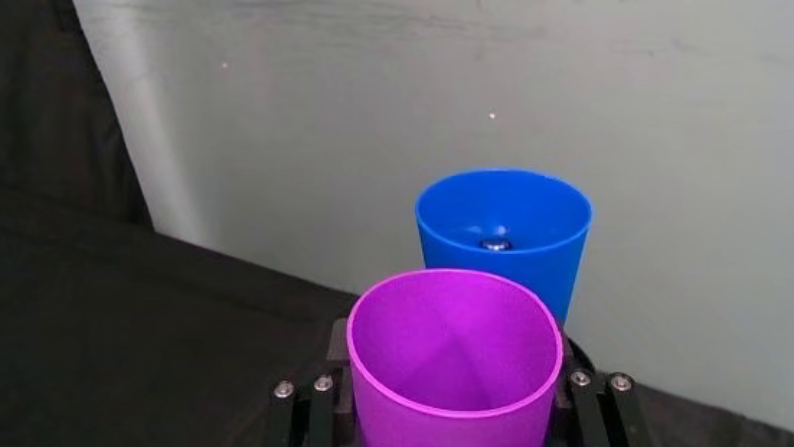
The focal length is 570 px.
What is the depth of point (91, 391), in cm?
36.6
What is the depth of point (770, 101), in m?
0.519
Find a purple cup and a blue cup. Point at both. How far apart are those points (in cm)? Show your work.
Purple cup: pixel (456, 348), depth ≈ 16.0 cm
Blue cup: pixel (510, 224), depth ≈ 23.3 cm
Gap in the image plane ≈ 3.9 cm
Depth gap = 23.3 - 16.0 = 7.3 cm
Total distance = √(gap in the image plane² + depth gap²) = √(3.9² + 7.3²) = 8.3 cm
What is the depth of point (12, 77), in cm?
76.0
